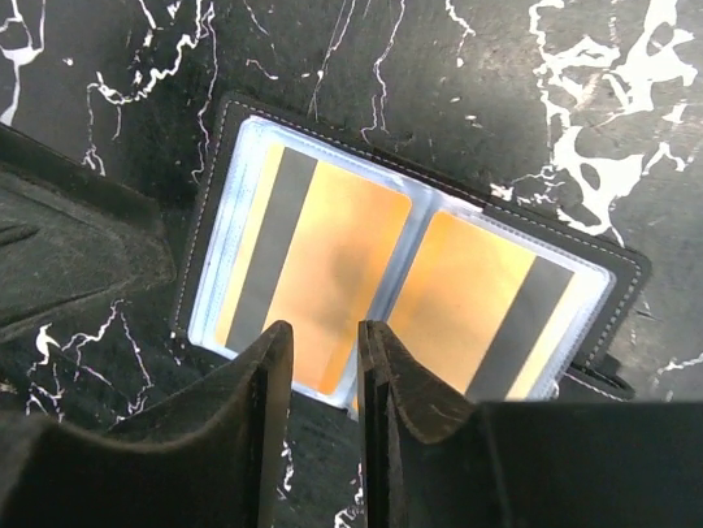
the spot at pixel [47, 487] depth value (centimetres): 3.3
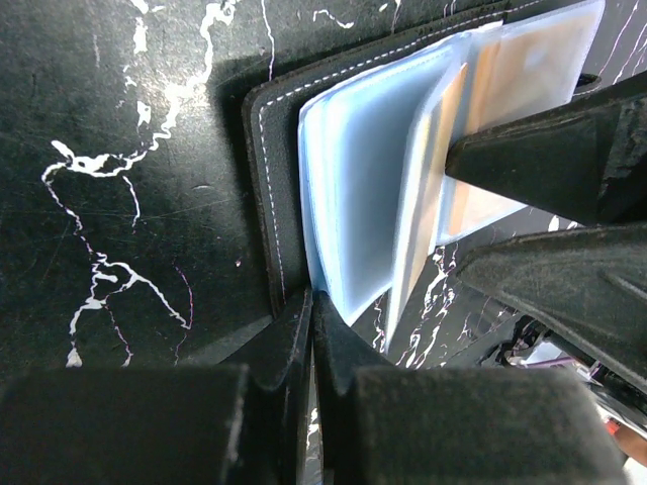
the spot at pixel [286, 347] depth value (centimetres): 9.0
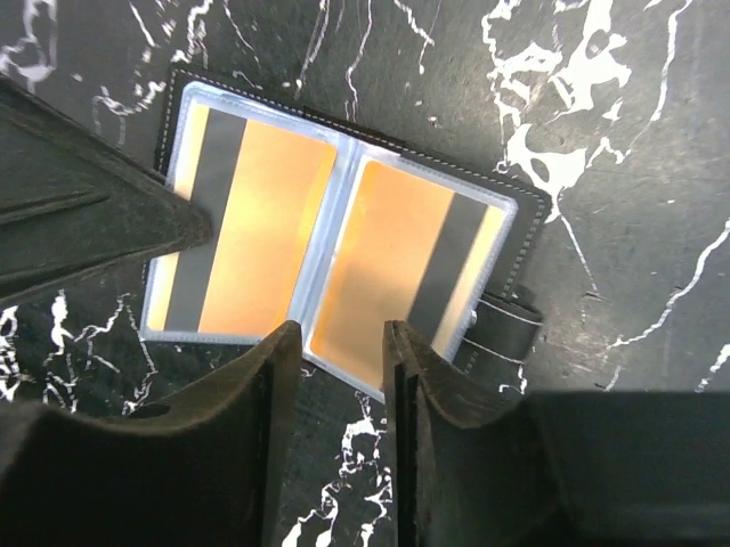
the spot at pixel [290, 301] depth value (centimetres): 18.6
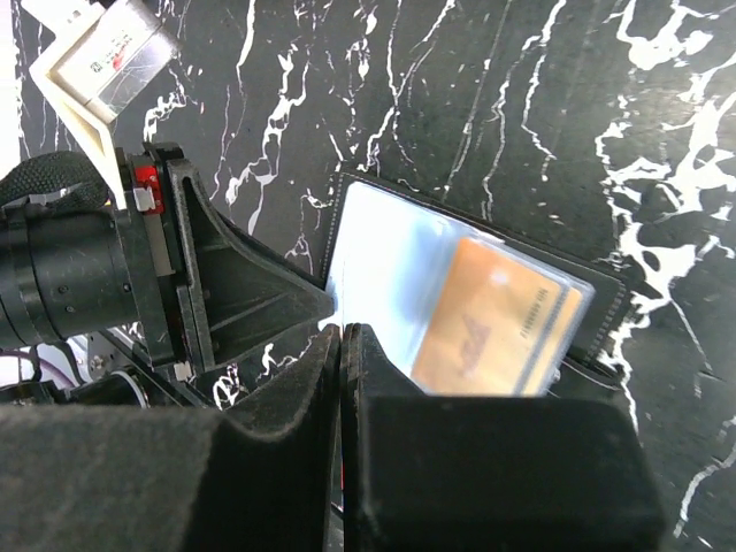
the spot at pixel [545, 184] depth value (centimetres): 20.2
